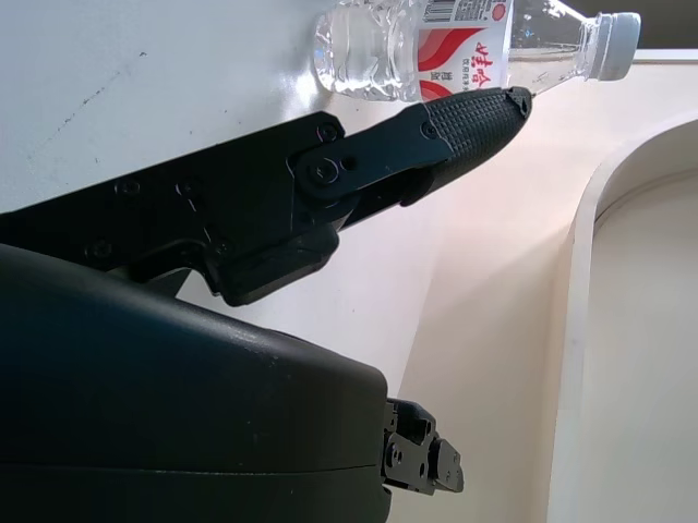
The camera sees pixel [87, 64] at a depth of 13.9 cm.
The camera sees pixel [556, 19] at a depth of 20.7 cm.
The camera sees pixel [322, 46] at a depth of 25.6 cm.
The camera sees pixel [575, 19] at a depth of 20.7 cm.
